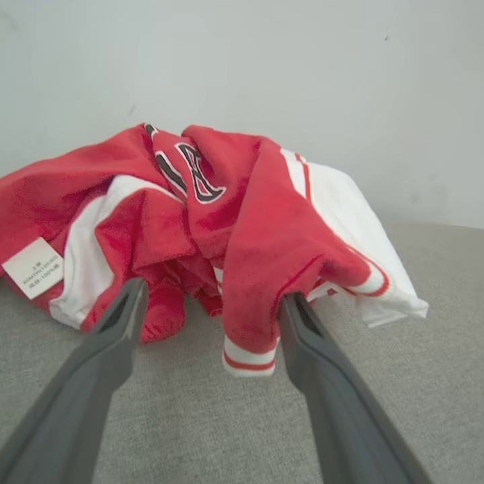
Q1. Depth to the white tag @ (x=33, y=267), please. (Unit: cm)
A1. In this image, the depth of the white tag @ (x=33, y=267) is roughly 17 cm.

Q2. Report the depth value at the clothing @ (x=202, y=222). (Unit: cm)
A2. The camera sees the clothing @ (x=202, y=222) at a depth of 16 cm.

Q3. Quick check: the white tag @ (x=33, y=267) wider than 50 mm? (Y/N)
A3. N

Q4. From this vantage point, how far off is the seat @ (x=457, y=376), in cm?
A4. The seat @ (x=457, y=376) appears at a camera distance of 21 cm.

